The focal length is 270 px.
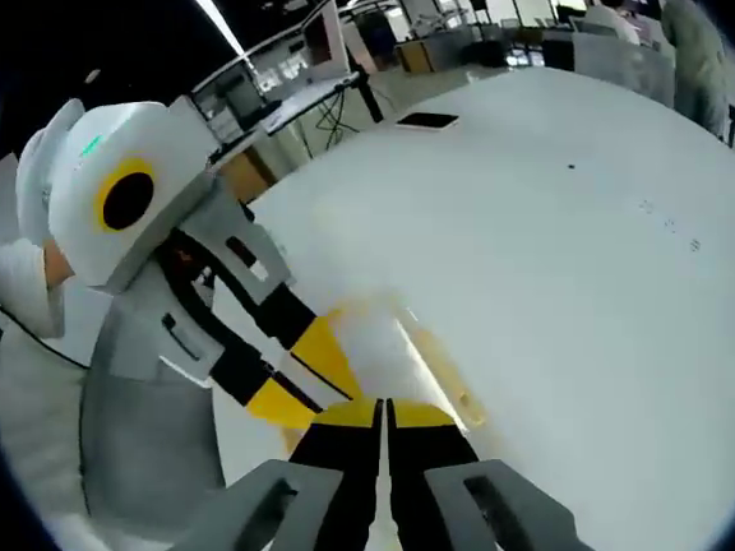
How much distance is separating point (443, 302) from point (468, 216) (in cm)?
12.1

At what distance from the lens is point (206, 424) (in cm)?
28.2

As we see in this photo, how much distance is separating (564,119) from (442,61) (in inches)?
184.35

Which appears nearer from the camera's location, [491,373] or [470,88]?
[491,373]

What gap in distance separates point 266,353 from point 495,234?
297mm

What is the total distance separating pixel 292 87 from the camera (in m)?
4.138

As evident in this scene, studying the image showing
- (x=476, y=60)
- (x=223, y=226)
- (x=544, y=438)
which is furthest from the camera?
(x=476, y=60)

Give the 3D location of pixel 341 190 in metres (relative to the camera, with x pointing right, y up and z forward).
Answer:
(-0.047, 0.150, 0.460)

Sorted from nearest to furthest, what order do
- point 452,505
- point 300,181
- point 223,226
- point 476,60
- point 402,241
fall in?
point 452,505 < point 223,226 < point 402,241 < point 300,181 < point 476,60

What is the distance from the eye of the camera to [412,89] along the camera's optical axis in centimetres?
324.9

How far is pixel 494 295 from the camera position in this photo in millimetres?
227

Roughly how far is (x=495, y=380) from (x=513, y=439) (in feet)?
0.166

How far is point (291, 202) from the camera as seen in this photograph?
20.51 inches

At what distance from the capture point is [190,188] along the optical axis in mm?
92

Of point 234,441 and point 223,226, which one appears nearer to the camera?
point 223,226

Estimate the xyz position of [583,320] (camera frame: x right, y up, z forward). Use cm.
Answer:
(18.2, -3.8, 17.3)

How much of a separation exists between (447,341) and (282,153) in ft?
6.786

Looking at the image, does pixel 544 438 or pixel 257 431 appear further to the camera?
pixel 257 431

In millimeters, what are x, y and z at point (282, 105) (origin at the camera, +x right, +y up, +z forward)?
(-271, 534, 697)

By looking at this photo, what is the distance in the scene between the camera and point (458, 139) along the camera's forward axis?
42.3cm

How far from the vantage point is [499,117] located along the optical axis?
0.428 meters

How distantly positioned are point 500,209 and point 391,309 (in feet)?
0.572

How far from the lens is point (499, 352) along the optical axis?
0.638 ft
